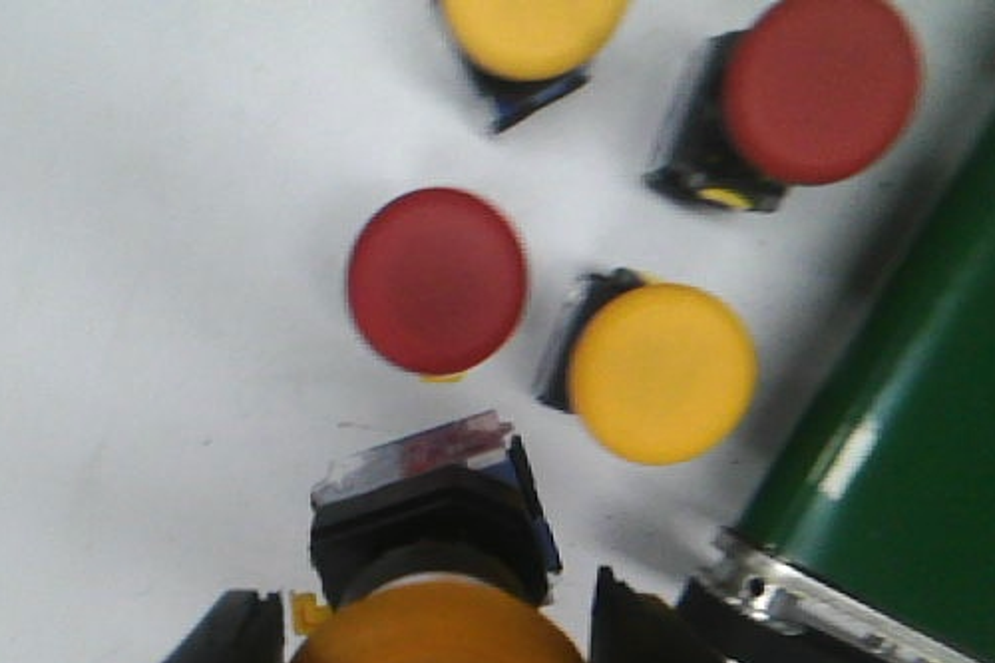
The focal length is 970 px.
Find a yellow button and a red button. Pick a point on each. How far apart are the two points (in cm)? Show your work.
Yellow button: pixel (663, 367), depth: about 20.4 cm
Red button: pixel (438, 273), depth: about 20.0 cm
Gap across the image: about 5.1 cm
Depth gap = 20.4 - 20.0 = 0.4 cm
Distance = sqrt(gap across the image^2 + depth gap^2) = sqrt(5.1^2 + 0.4^2) = 5.1 cm
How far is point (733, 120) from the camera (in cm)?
19.9
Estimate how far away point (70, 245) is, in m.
0.27
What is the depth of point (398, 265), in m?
0.20
